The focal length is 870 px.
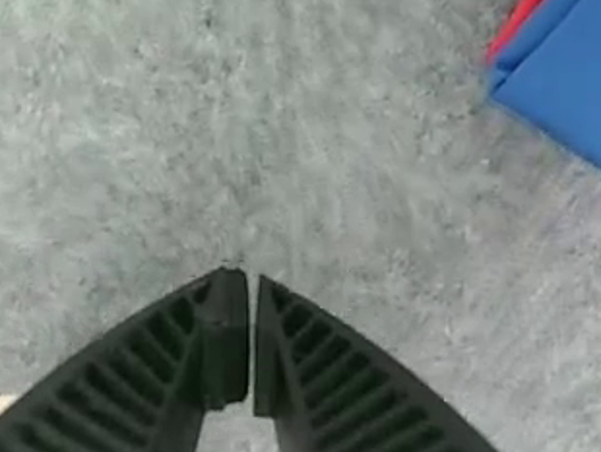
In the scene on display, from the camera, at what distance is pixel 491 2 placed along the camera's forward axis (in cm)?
22.4

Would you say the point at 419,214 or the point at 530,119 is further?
the point at 419,214

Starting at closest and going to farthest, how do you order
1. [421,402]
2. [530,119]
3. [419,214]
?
[421,402] → [530,119] → [419,214]

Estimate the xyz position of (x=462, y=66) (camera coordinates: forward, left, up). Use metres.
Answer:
(0.229, -0.043, 0.042)

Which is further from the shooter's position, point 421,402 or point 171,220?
point 171,220

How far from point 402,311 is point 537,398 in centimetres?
5.0

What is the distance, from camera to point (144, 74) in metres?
0.225

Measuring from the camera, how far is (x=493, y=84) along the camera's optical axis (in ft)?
0.699

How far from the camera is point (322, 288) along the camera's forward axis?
9.75 inches

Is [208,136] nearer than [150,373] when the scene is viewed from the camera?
No

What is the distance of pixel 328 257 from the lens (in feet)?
0.802

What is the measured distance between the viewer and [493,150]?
237mm

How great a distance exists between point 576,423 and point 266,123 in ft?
0.427

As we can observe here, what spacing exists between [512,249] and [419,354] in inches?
1.58

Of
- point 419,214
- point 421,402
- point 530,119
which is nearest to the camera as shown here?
point 421,402

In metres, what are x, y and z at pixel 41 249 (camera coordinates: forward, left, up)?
(0.240, 0.070, -0.006)

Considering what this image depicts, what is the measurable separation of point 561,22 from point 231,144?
0.089 meters

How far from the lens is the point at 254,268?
0.245 m

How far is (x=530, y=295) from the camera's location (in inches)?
9.93

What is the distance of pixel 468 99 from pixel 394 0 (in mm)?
34

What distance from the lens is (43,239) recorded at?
0.239 metres

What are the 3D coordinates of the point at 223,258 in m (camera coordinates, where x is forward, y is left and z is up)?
(0.244, 0.021, -0.009)
